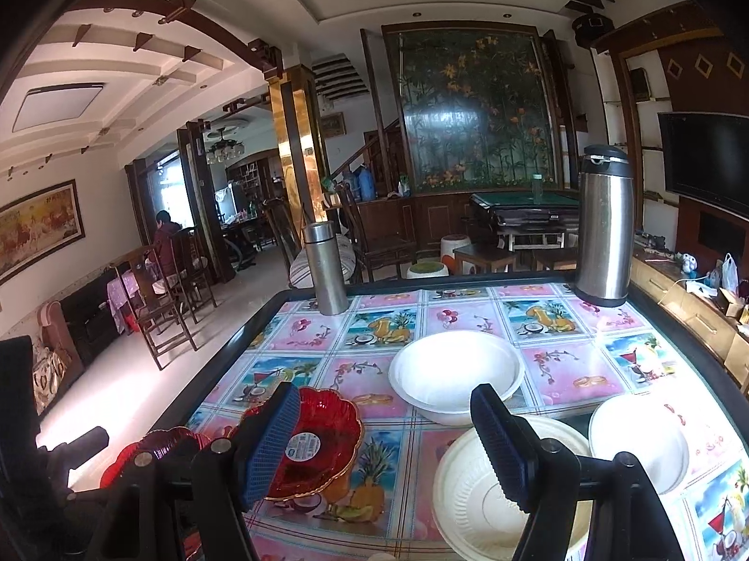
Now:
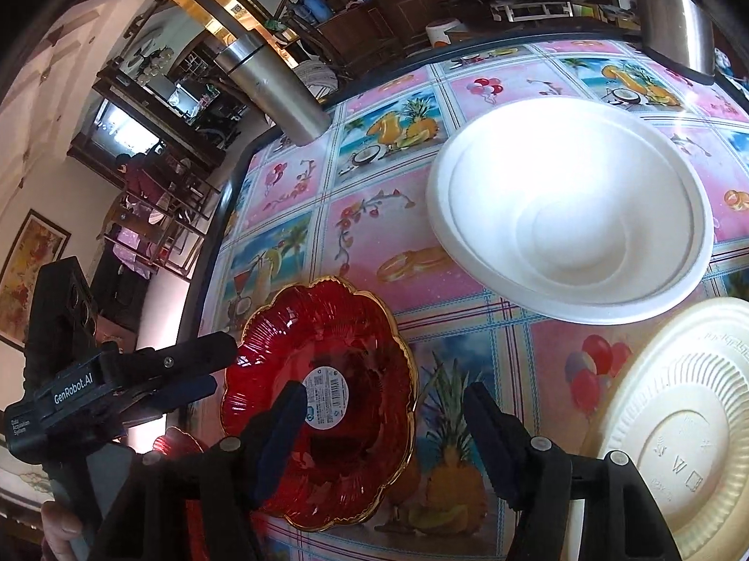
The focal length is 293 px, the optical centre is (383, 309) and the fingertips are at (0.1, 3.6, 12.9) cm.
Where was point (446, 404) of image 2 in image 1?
[372, 458]
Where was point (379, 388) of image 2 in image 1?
[338, 446]
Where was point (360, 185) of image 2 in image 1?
[355, 355]
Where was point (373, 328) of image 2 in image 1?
[344, 418]
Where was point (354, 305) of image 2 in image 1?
[339, 405]
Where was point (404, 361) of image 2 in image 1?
[358, 434]
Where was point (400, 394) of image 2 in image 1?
[350, 448]
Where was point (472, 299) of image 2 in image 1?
[397, 418]
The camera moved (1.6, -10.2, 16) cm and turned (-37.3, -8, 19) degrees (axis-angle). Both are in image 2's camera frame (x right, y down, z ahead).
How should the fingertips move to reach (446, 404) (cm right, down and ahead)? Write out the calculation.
Match in image 1: (372, 458)
Lens distortion: too large to triangulate
Estimated depth: about 14.9 cm
Right of the camera: about 3.4 cm
Down from the camera: about 5.1 cm
From the fingertips = (right, down, depth) - fingertips = (3.4, 5.1, 14.9) - (0.1, 3.6, 12.9) = (3.3, 1.5, 2.0) cm
Between the fingers? no
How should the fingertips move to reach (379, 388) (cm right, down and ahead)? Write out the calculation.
Match in image 1: (338, 446)
Lens distortion: too large to triangulate
Estimated depth: about 17.1 cm
Right of the camera = (x - centre x) * depth / focal length = (379 - 383) * 17.1 / 293 = -0.2 cm
Down from the camera = (y - centre y) * depth / focal length = (388 - 309) * 17.1 / 293 = 4.6 cm
From the fingertips = (right, down, depth) - fingertips = (-0.2, 4.6, 17.1) - (0.1, 3.6, 12.9) = (-0.3, 1.0, 4.2) cm
Between the fingers? no
